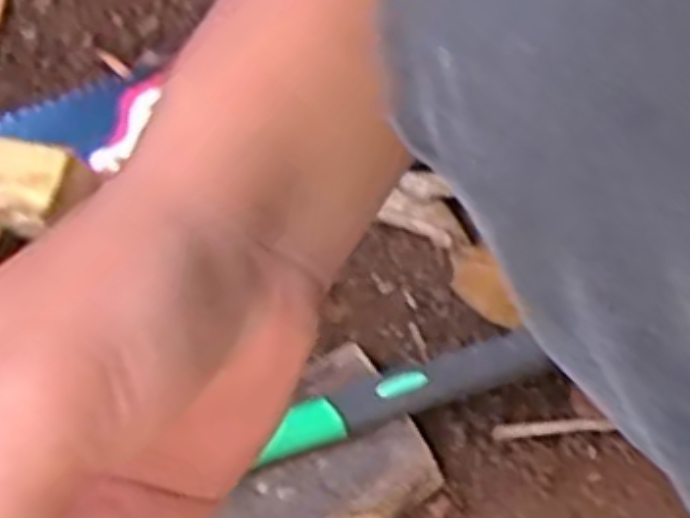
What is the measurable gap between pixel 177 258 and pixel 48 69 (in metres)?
0.530

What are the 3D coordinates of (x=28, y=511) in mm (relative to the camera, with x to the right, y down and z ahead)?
(-58, 48, 222)

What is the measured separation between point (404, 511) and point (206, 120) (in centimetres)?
30.4

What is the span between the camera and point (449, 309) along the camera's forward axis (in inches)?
22.78

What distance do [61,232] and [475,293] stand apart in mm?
333

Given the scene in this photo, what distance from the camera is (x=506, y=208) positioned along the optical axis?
6.76 inches

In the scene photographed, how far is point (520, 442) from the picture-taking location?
1.785ft

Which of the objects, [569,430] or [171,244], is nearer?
[171,244]

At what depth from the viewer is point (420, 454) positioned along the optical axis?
53.7cm

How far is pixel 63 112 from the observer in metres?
0.700

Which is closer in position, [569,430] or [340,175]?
[340,175]

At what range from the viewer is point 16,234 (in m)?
0.624

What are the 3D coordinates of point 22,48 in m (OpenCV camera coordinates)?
(-0.198, -0.132, 0.757)

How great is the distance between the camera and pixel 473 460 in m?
0.542

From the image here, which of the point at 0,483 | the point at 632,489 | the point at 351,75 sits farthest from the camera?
the point at 632,489

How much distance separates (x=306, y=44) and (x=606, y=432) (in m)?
0.325

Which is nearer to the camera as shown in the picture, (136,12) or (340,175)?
(340,175)

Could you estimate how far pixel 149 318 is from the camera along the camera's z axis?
0.239 metres

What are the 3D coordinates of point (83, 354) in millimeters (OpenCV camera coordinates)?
(-50, 19, 231)

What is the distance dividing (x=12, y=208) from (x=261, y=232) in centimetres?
38.7

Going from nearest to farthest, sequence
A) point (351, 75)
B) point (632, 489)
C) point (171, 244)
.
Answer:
point (171, 244) → point (351, 75) → point (632, 489)

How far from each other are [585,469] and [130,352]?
0.352m

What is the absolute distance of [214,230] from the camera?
256 mm
